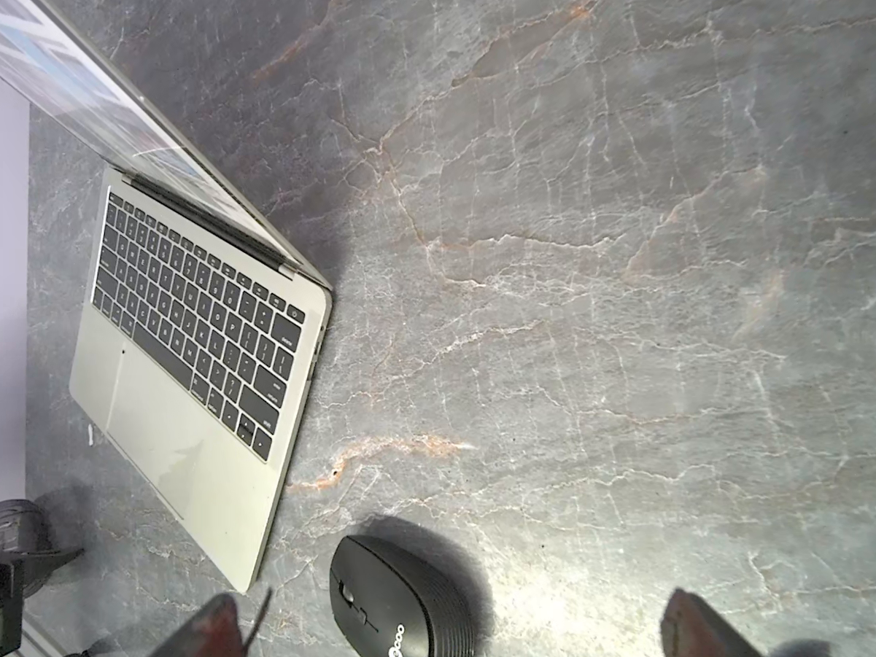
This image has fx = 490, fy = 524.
Q1. To put a marker next to the laptop on the side farthest from the black mouse, should it go on the right or left of the laptop in the photo?
A1. left

Q2. If the black mouse gets picked up only if it is not closer to the camera than the laptop, does the black mouse get picked up?
A2. no

Q3. If the next step is grabbing the laptop, which way, right or left in the camera image, should the gripper head?
A3. left

Q4. If a background remover erased everything farther away than the nearer of the laptop and the black mouse, would the laptop survive?
A4. no

